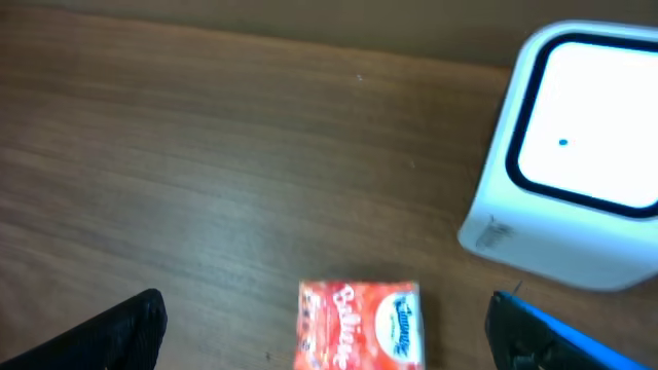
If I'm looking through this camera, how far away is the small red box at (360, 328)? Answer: Its depth is about 0.187 m.
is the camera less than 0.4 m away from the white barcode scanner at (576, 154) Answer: yep
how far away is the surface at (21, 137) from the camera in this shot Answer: It's about 0.349 m away.
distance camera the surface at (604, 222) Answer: Roughly 0.157 m from the viewpoint.
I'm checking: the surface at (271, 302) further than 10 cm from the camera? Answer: yep
